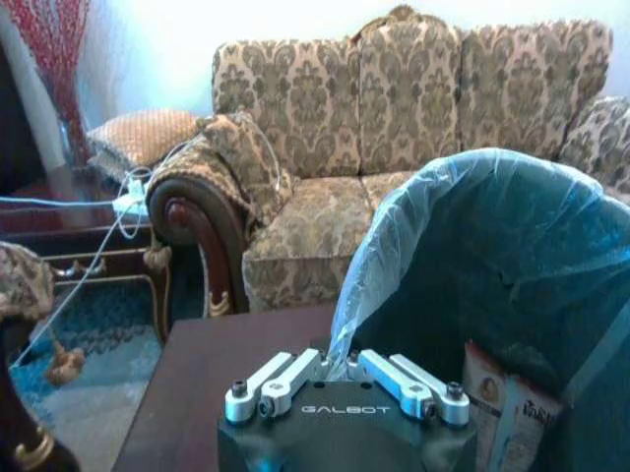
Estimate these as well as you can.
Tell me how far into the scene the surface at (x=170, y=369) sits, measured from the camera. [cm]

Around 64.9 cm.

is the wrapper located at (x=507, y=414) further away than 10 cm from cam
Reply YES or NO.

YES

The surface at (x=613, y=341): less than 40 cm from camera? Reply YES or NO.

YES

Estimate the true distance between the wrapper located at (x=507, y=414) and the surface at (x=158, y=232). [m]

1.135 m or so.

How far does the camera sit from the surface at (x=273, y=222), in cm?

It's 124.4 cm away.

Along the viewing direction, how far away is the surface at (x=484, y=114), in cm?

The depth is 159.8 cm.

